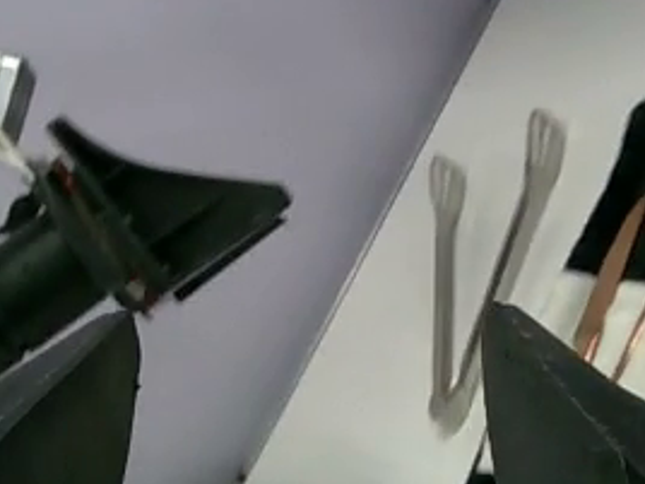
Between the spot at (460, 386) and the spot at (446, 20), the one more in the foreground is the spot at (460, 386).
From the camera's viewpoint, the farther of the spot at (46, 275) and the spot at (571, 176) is the spot at (571, 176).
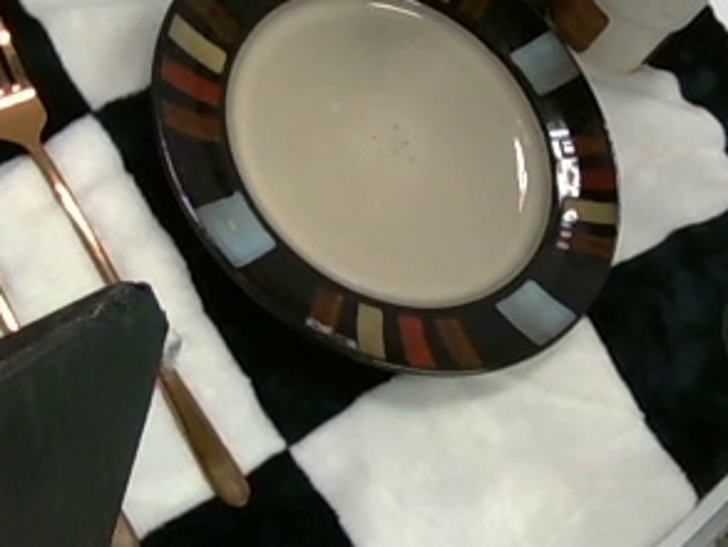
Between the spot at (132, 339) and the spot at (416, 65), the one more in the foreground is the spot at (132, 339).
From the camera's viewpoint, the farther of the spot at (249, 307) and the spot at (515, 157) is the spot at (515, 157).
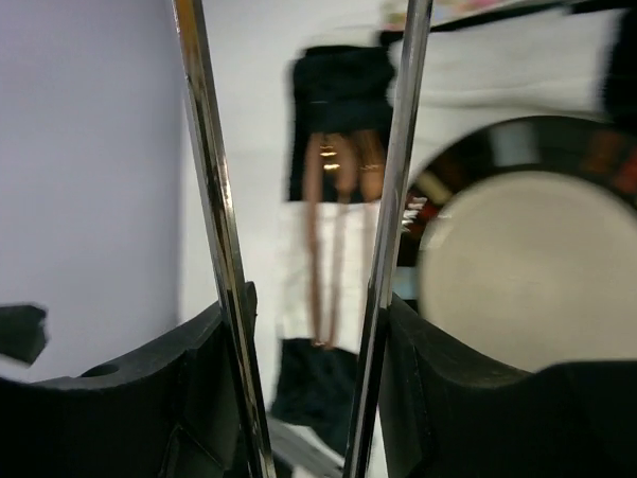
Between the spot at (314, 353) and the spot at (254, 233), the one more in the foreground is the spot at (314, 353).
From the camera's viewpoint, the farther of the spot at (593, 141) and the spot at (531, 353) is the spot at (531, 353).
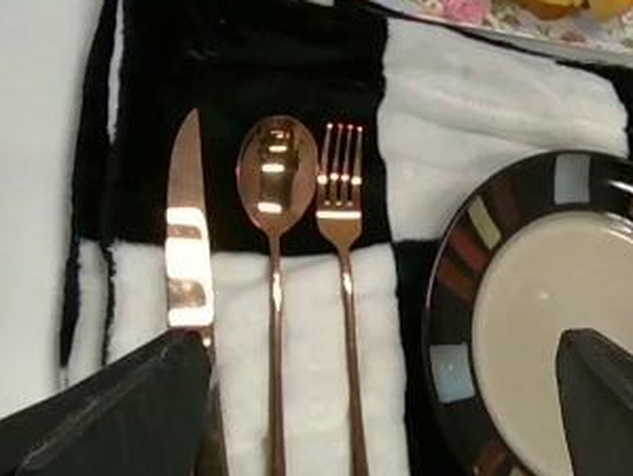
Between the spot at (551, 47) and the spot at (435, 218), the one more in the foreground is the spot at (435, 218).
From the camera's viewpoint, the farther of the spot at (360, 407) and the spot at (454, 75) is the spot at (454, 75).
